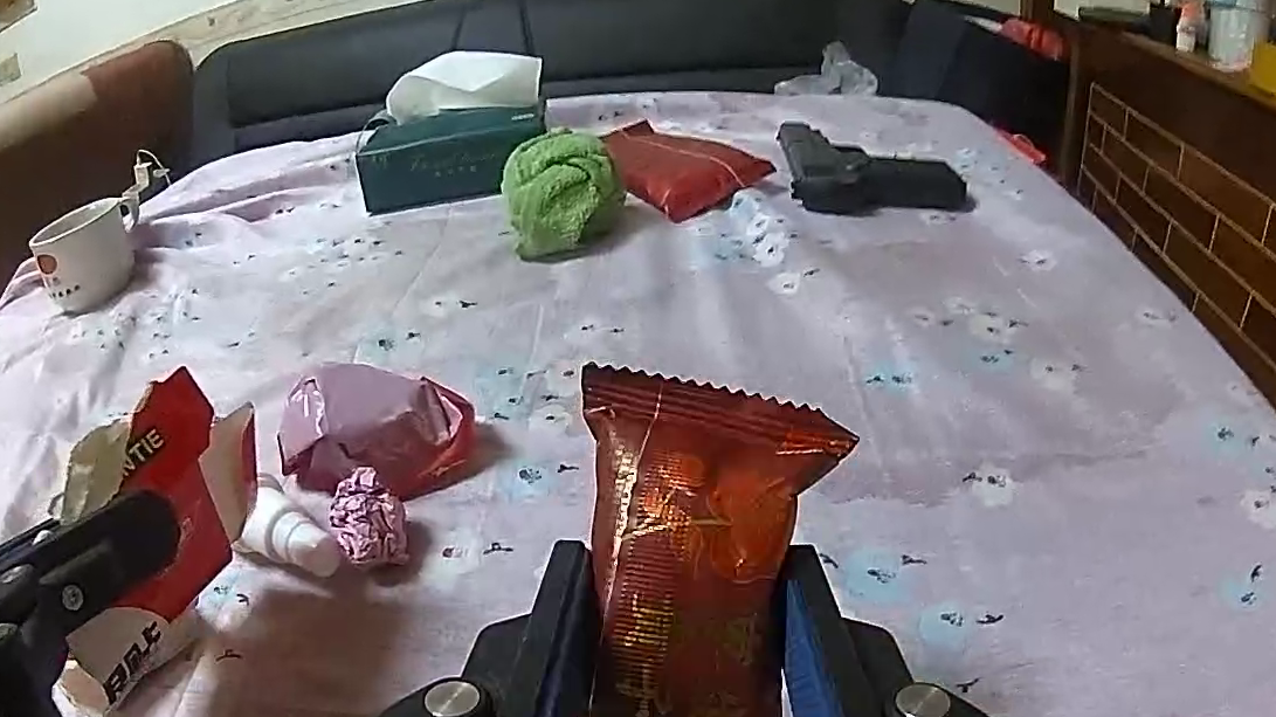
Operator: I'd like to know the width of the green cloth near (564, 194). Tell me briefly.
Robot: Somewhere near 6.5 cm.
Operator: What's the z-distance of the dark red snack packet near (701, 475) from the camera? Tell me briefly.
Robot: About 11.4 cm.
